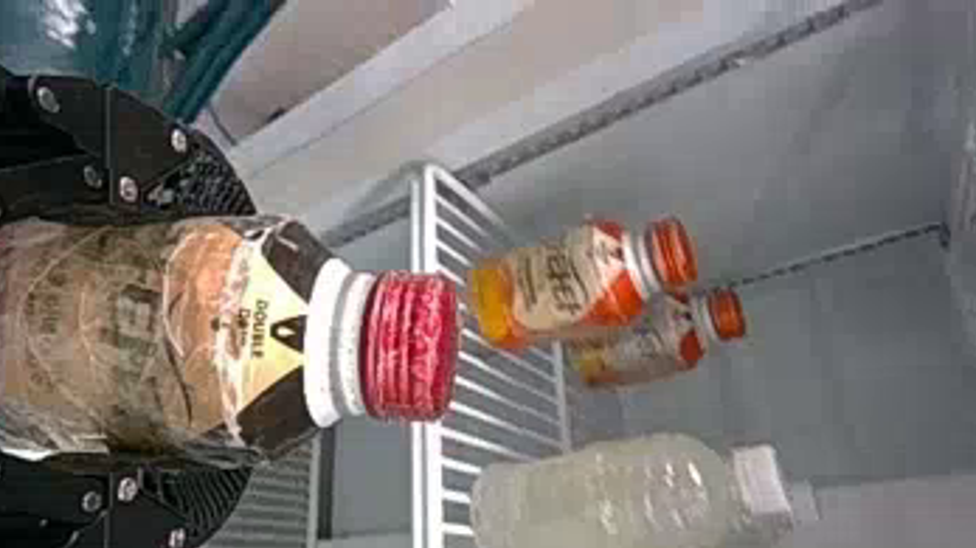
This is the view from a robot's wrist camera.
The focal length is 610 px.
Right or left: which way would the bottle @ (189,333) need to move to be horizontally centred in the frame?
right
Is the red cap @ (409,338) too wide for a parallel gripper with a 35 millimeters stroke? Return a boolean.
false
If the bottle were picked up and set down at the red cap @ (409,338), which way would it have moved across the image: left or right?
right
